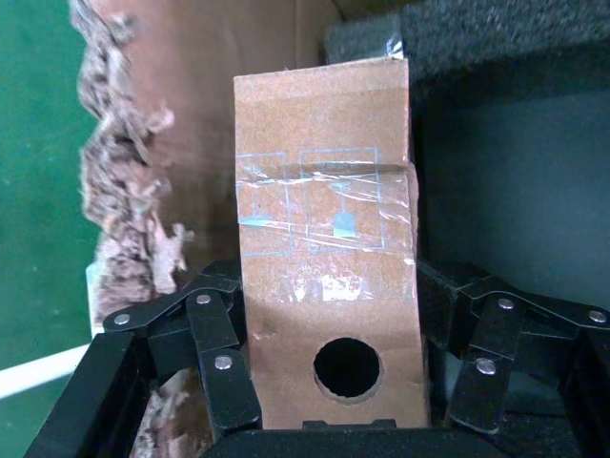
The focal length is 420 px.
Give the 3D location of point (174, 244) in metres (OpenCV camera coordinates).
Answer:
(-0.043, 0.005, 0.136)

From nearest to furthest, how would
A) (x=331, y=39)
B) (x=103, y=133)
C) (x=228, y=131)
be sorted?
1. (x=103, y=133)
2. (x=228, y=131)
3. (x=331, y=39)

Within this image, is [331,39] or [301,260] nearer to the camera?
[301,260]

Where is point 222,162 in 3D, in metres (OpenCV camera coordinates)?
(-0.034, -0.027, 0.172)

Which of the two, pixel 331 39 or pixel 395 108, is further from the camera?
pixel 331 39

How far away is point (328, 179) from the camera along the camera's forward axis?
127 millimetres

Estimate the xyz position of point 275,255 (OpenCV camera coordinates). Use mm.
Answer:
(-9, 8, 130)

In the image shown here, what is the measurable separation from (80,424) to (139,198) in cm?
7.2

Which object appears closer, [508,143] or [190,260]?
[190,260]

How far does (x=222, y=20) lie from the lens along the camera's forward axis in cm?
17.9

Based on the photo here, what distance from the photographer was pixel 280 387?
12.8cm

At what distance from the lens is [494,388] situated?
3.33 inches

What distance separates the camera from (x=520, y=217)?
295 mm

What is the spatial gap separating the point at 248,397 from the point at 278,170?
0.069m

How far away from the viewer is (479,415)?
3.08 inches

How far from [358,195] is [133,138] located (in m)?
0.073

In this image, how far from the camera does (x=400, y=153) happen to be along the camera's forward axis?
0.124m

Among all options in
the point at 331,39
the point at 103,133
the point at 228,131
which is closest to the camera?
the point at 103,133

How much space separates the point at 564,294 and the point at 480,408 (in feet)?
0.827

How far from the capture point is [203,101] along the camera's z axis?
164 millimetres

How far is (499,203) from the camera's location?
0.300 m

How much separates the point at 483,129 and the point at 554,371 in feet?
0.743
